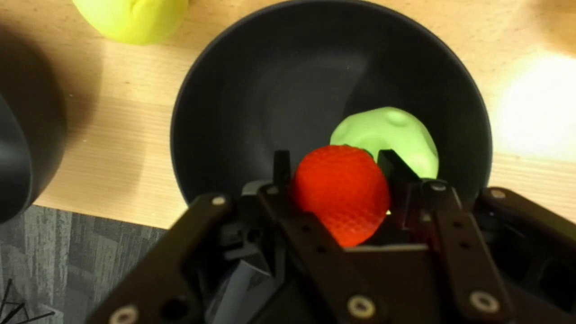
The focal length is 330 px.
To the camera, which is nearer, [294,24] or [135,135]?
[294,24]

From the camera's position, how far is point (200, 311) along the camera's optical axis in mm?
75

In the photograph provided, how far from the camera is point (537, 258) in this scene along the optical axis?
0.104 metres

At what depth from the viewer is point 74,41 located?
0.782 ft

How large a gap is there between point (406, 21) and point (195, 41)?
0.144 meters

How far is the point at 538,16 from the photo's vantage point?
18.3 cm

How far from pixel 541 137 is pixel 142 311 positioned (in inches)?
9.60

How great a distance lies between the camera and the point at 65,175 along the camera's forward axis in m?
0.301

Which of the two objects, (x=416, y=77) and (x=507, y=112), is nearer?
(x=416, y=77)

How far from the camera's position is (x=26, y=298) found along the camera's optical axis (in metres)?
2.006

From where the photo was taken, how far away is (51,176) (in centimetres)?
24.9

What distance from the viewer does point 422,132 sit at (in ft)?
0.596

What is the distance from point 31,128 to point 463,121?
0.251m

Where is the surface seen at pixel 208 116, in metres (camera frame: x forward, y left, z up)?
(0.202, 0.050, 0.029)

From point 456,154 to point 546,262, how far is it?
88 millimetres

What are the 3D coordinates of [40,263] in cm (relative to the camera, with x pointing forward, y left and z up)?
(182.4, 137.4, -55.3)

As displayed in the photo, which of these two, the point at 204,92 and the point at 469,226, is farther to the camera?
the point at 204,92

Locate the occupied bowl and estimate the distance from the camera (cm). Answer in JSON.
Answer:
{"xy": [225, 98], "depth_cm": 20.5}
